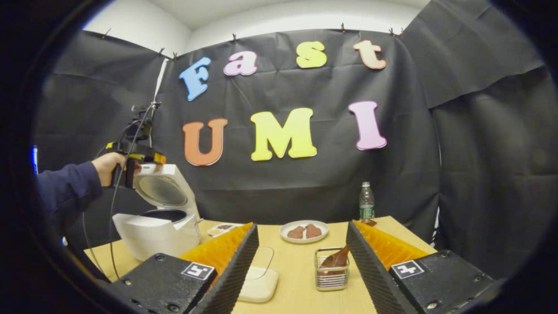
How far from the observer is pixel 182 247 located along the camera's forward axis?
43.7cm

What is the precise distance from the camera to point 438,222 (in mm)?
716

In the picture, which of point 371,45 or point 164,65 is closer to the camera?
point 371,45

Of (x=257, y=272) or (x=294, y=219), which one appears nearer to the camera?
(x=257, y=272)

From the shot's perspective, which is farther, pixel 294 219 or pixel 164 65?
pixel 164 65

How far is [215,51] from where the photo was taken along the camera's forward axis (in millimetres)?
1112

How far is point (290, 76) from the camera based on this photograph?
100.1 centimetres

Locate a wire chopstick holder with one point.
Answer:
(332,280)

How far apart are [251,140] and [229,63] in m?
0.672

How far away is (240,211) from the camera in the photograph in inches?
38.36

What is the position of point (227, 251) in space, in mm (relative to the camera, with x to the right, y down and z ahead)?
(-37, 73, 105)

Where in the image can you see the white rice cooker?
(155, 232)

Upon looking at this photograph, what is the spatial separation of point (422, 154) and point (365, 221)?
57.4 centimetres

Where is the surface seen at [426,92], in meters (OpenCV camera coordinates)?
(0.871, -0.442, 0.740)

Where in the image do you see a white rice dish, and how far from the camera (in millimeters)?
[259,284], 346 millimeters

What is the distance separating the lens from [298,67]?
39.21 inches

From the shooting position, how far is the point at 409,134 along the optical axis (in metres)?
0.800

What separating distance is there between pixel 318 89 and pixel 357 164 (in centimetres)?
53.8

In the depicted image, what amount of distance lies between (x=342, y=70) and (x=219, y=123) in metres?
0.835

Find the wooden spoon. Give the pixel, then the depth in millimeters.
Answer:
[336, 257], 336 millimeters

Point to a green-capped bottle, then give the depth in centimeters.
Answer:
(366, 201), 61.8 centimeters

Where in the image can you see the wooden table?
[304,308]

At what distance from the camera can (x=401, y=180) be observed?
2.639ft
